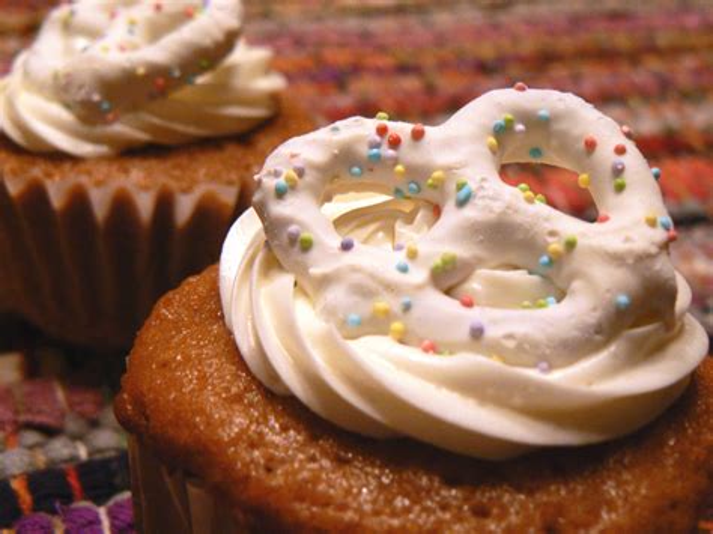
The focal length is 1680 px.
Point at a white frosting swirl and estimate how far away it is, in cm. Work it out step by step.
Pixel: (491, 276)
Opposite edges: (224, 257), (685, 307)
Size in the image = sqrt((685 - 224)**2 + (307 - 257)**2) = 464 px
Actual size ~ 5.1 cm
Depth = focal length * actual size / size in the image = 1680 * 5.1 / 464 = 18.5 cm
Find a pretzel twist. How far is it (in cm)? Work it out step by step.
Pixel: (477, 227)
Opposite edges: (254, 206), (664, 245)
Size in the image = sqrt((664 - 254)**2 + (245 - 206)**2) = 412 px
Actual size ~ 4.6 cm
Depth = focal length * actual size / size in the image = 1680 * 4.6 / 412 = 18.8 cm
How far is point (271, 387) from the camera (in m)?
0.18
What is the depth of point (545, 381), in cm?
17.6
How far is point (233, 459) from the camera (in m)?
0.18
